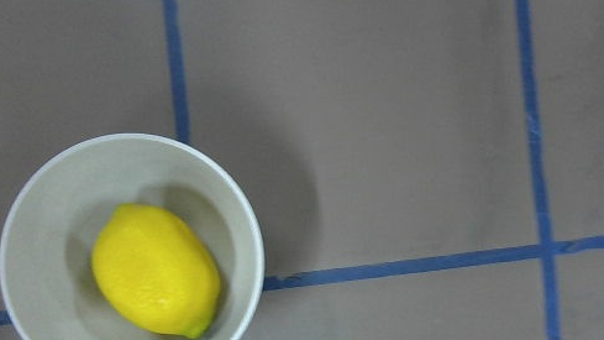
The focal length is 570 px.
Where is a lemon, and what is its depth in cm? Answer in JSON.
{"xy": [157, 271], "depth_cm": 34.0}
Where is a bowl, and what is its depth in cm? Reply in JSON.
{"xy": [38, 330], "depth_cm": 33.6}
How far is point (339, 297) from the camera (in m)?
0.404
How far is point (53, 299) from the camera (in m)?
0.353
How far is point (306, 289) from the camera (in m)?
0.403
